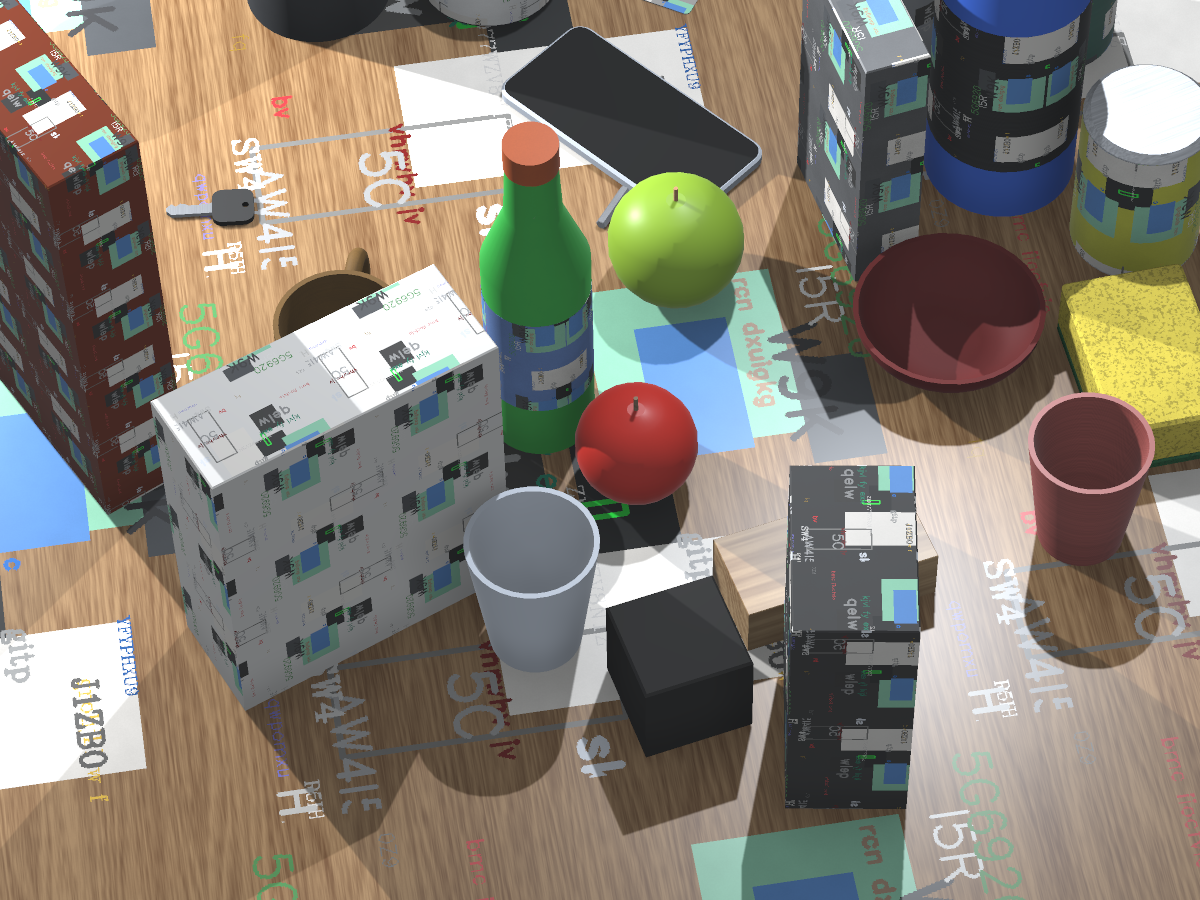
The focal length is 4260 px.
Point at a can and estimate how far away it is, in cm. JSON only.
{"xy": [1138, 170], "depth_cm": 236.3}
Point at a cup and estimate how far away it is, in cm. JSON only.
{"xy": [1087, 474], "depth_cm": 233.8}
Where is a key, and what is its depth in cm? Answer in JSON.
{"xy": [221, 208], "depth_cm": 248.2}
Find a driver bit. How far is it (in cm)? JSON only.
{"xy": [611, 208], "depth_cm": 247.5}
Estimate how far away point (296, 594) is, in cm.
222.6
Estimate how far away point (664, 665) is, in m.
2.221
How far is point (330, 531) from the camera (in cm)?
220.1
